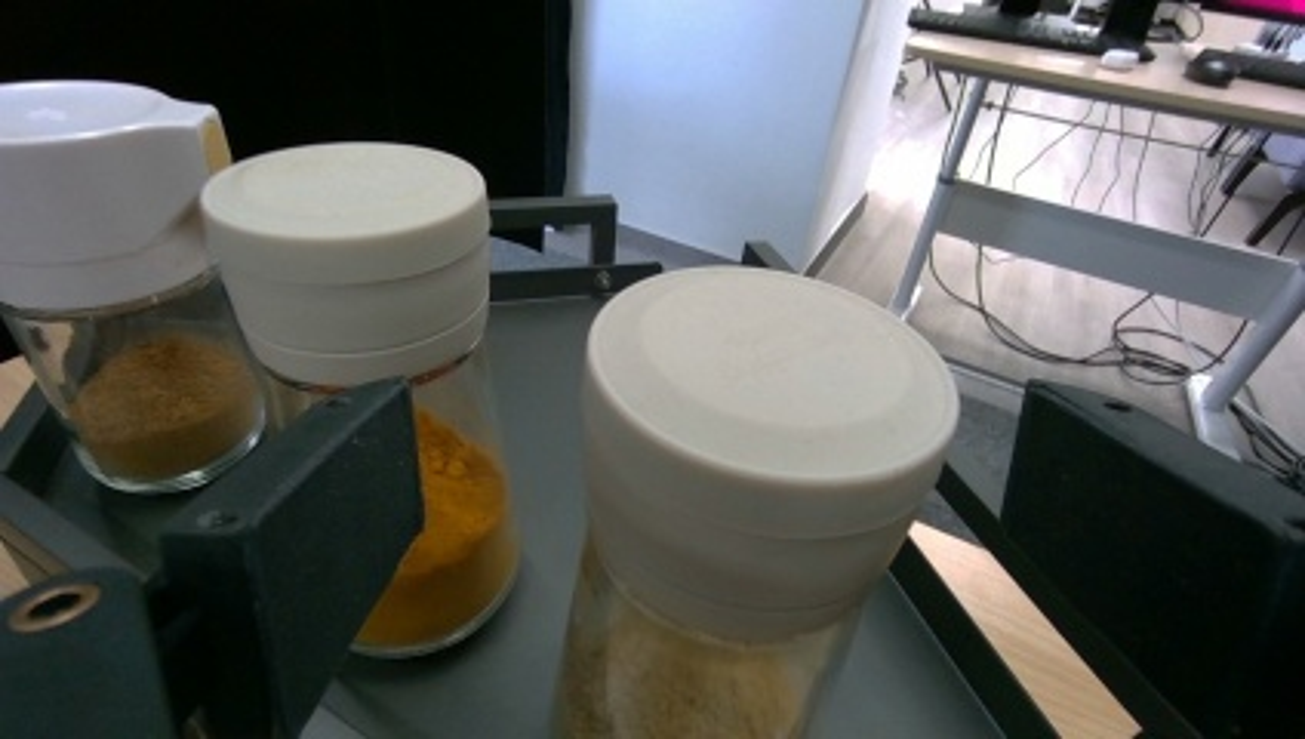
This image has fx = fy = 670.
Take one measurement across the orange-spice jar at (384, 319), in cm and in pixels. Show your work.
Actual size: about 13.6 cm
Edge pixels: (322, 146), (489, 613)
Size in the image = sqrt((489 - 322)^2 + (613 - 146)^2) = 496 px
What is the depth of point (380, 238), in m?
0.126
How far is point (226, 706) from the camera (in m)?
0.062
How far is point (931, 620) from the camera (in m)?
0.223
